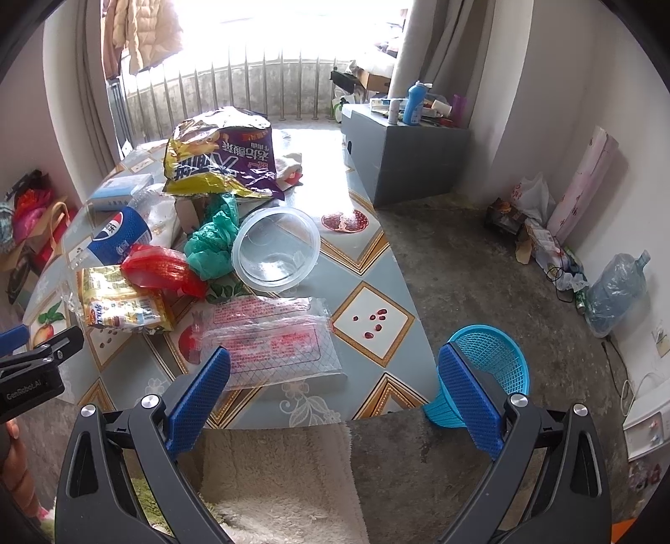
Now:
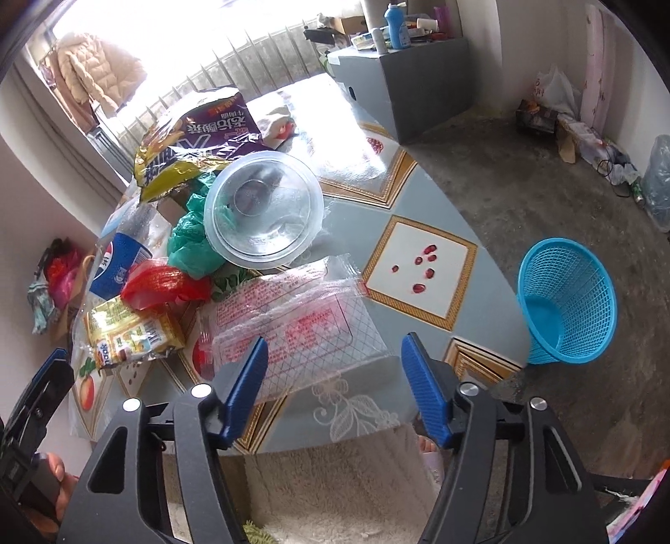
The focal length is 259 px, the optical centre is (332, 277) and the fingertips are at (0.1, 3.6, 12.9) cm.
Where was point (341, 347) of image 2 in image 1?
[311, 360]
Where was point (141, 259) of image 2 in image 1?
[144, 240]
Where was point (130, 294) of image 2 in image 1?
[132, 269]
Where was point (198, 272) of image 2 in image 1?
[207, 275]
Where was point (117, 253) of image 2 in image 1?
[126, 226]
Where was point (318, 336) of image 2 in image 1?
[296, 349]
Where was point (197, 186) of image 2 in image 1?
[218, 201]
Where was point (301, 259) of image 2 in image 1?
[288, 292]
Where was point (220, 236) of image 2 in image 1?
[239, 256]
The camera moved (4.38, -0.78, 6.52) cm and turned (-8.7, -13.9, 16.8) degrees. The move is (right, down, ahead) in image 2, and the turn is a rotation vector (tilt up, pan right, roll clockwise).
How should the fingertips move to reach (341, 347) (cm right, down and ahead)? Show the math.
In image 1: (311, 360)
Lens distortion: small
Without the rotation = (311, 360) rotated by (8.7, 13.9, -16.8) degrees = (392, 313)
Disparity in x = 392 - 341 = 51 px
Pixels from centre = 392 - 332 = 60 px
Depth = (focal length · move right - pixels from centre · move ahead) / disparity = (259 · 4.38 - 60 · 6.52) / 51 = (1134.42 - 391.2) / 51 = 743.22 / 51 = 14.6 cm
Right of the camera = (x - centre x) · depth / focal length = (341 - 332) · 14.6 / 259 = 0.5 cm
Down from the camera = (y - centre y) · depth / focal length = (347 - 277) · 14.6 / 259 = 3.9 cm
From the fingertips = (right, down, depth) - fingertips = (0.5, 3.9, 14.6) - (0.1, 3.6, 12.9) = (0.4, 0.3, 1.7) cm
Between the fingers? maybe
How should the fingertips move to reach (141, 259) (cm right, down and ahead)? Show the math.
In image 1: (144, 240)
Lens distortion: large, but it mostly cancels out here
Without the rotation = (144, 240) rotated by (8.7, 13.9, -16.8) degrees = (217, 249)
Disparity in x = 217 - 141 = 76 px
Pixels from centre = 217 - 332 = -115 px
Depth = (focal length · move right - pixels from centre · move ahead) / disparity = (259 · 4.38 - (-115) · 6.52) / 76 = (1134.42 - (-749.8)) / 76 = 1884.22 / 76 = 24.8 cm
Right of the camera ≈ -22.9 cm
Down from the camera ≈ -2.1 cm
From the fingertips = (right, down, depth) - fingertips = (-22.9, -2.1, 24.8) - (0.1, 3.6, 12.9) = (-23.0, -5.7, 11.9) cm
Between the fingers? no
